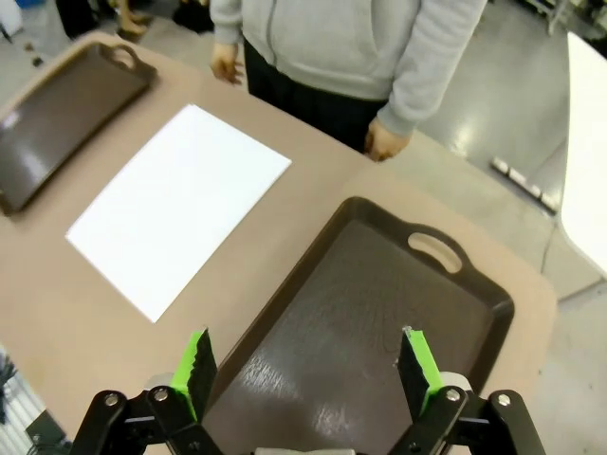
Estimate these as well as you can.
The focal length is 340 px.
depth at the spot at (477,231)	483 mm.
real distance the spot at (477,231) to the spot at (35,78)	1013 mm.
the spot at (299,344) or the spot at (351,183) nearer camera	The spot at (299,344).
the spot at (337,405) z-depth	371 mm.
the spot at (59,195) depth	459 mm.
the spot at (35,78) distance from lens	583 mm.
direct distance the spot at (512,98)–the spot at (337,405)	2468 mm.
